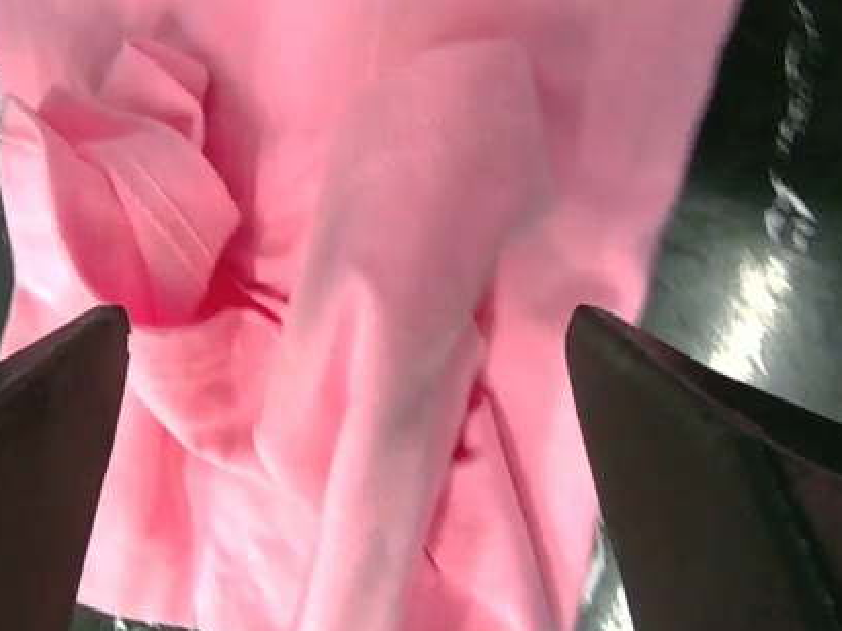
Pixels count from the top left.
The fingertips would draw level with the pink cloth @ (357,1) after a forward move of nine centimetres.
